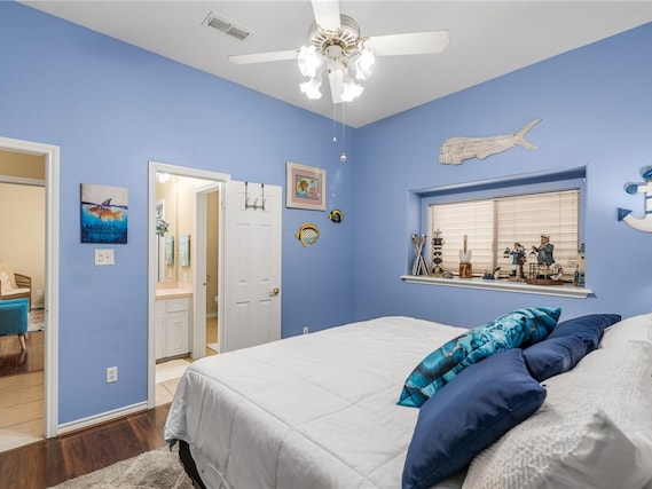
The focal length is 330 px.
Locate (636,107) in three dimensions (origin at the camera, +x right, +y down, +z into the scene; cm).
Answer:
(227, -101, 249)

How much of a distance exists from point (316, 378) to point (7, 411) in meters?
2.80

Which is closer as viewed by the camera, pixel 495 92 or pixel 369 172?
pixel 495 92

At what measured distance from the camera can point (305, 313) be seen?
13.0 feet

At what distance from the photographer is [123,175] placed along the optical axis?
104 inches

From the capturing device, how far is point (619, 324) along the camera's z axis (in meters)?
1.62

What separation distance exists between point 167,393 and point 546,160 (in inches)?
156

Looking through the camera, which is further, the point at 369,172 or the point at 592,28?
the point at 369,172

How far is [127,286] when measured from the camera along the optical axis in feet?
8.73

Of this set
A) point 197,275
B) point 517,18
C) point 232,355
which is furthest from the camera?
point 197,275

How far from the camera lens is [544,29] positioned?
251 centimetres

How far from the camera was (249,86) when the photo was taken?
338 cm

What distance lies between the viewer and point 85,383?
8.10ft

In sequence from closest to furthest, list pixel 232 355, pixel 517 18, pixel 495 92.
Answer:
pixel 232 355 → pixel 517 18 → pixel 495 92

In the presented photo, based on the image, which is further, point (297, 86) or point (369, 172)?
point (369, 172)

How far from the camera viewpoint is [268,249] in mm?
3582

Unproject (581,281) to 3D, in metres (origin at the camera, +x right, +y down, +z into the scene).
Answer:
(2.14, 0.31, 2.84)

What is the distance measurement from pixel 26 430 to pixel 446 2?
419 centimetres

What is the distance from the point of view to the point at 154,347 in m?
2.81

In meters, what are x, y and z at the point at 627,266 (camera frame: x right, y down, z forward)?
(2.23, 0.16, 2.52)

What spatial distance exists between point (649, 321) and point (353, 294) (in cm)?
315

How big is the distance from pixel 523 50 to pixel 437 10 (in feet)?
3.20

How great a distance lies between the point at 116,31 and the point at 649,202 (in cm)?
411
